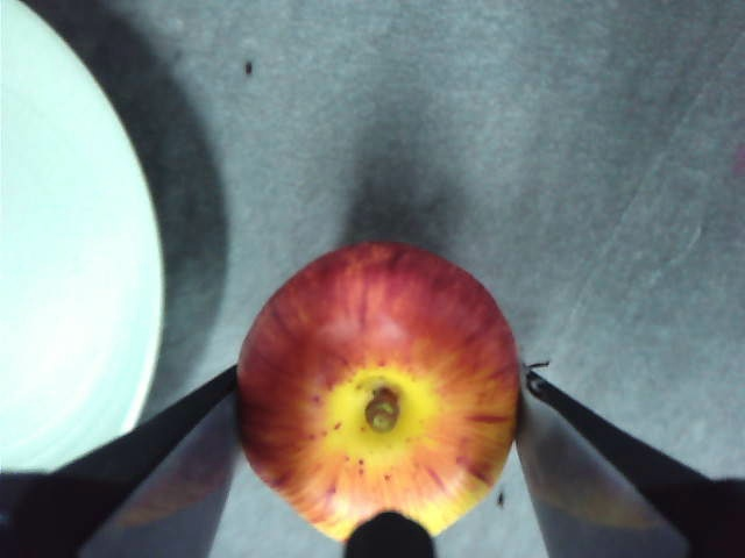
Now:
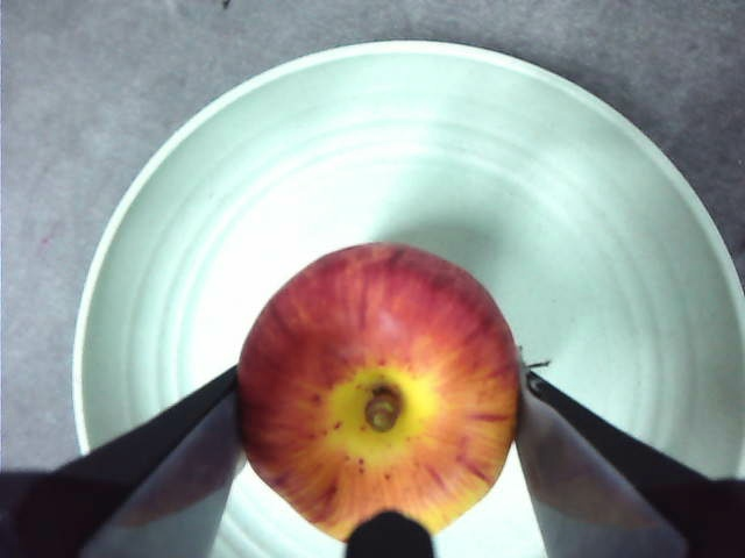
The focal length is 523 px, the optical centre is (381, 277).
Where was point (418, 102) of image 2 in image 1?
out of view
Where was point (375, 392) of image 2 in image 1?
moved
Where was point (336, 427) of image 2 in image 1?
moved
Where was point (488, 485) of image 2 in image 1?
moved
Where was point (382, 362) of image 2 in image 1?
moved
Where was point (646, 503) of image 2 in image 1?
on the gripper
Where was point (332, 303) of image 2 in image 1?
moved
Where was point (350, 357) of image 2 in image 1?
moved
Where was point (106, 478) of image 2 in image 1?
on the gripper
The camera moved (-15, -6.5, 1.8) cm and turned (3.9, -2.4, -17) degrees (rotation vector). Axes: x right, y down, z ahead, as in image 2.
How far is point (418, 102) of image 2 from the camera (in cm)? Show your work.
Match in image 1: out of view, so can't triangulate
Depth by eye ≈ 17.0 cm
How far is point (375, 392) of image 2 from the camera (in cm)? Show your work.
Match in image 1: it moved, so can't triangulate
Depth by eye ≈ 10.7 cm
